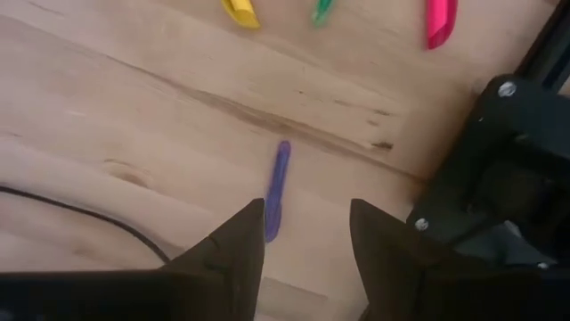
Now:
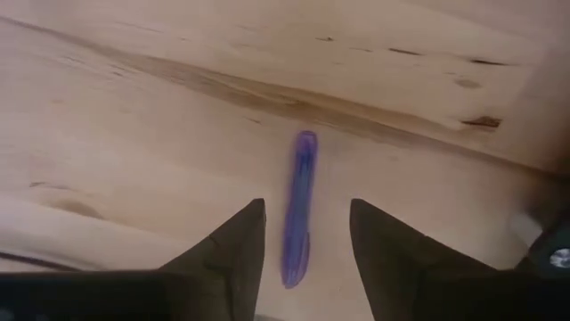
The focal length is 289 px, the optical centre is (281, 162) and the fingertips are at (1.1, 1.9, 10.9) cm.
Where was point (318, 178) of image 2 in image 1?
[289, 170]
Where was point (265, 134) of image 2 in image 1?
[261, 140]
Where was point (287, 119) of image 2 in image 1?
[274, 133]
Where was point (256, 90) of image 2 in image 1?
[258, 115]
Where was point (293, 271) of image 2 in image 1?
[270, 230]
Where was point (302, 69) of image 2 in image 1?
[285, 106]
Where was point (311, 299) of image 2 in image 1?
[281, 252]
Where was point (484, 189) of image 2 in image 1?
[386, 185]
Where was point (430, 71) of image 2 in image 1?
[354, 115]
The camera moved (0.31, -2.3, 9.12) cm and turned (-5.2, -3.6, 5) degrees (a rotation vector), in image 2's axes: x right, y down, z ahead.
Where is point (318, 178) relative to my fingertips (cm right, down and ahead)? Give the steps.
In image 1: (289, 170)
Lens distortion: small
With the camera's turn undone = (289, 170) rotated by (5.2, 3.6, -5) degrees = (307, 142)
Disparity in y = 142 − 178 = -36 px
Pixels from centre = 142 − 162 = -20 px
Depth = (focal length × move down − pixels from centre × move ahead) ÷ disparity = (289 × (-2.3) − (-20) × 9.12) ÷ (-36) = (-664.7 − (-182.4)) ÷ (-36) = -482.3 ÷ (-36) = 13.4 cm
Right of the camera = (x − centre x) × depth ÷ focal length = (318 − 281) × 13.4 ÷ 289 = 1.7 cm
Down from the camera = (y − centre y) × depth ÷ focal length = (178 − 162) × 13.4 ÷ 289 = 0.7 cm
Offset = (right, down, depth) − fingertips = (1.7, 0.7, 13.4) − (1.1, 1.9, 10.9) = (0.6, -1.2, 2.5) cm
Is that point where the fingertips would close? no
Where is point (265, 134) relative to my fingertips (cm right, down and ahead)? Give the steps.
In image 1: (261, 140)
Lens distortion: small
With the camera's turn undone = (261, 140) rotated by (5.2, 3.6, -5) degrees = (276, 115)
Disparity in y = 115 − 134 = -19 px
Pixels from centre = 115 − 162 = -47 px
Depth = (focal length × move down − pixels from centre × move ahead) ÷ disparity = (289 × (-2.3) − (-47) × 9.12) ÷ (-19) = (-664.7 − (-428.64)) ÷ (-19) = -236.06 ÷ (-19) = 12.4 cm
Right of the camera = (x − centre x) × depth ÷ focal length = (265 − 281) × 12.4 ÷ 289 = -0.7 cm
Down from the camera = (y − centre y) × depth ÷ focal length = (134 − 162) × 12.4 ÷ 289 = -1.2 cm
Offset = (right, down, depth) − fingertips = (-0.7, -1.2, 12.4) − (1.1, 1.9, 10.9) = (-1.8, -3.1, 1.5) cm
Is that point where the fingertips would close? no
